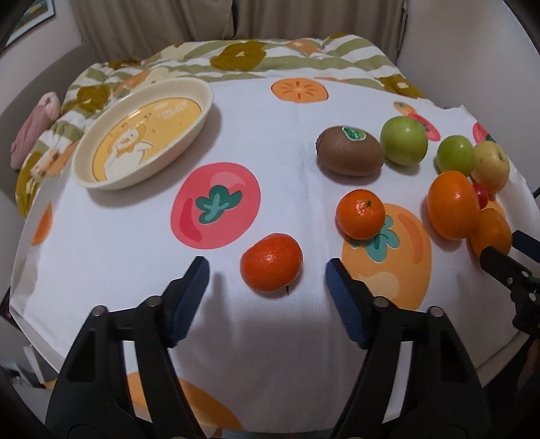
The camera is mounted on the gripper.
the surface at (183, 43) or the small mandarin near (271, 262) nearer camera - the small mandarin near (271, 262)
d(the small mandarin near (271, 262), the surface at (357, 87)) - 31 centimetres
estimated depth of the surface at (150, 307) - 7 centimetres
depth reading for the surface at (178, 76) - 65 centimetres
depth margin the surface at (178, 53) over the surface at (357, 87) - 58 centimetres
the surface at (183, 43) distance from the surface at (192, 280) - 132 centimetres
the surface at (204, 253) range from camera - 15 centimetres
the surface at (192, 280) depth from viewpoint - 9 centimetres
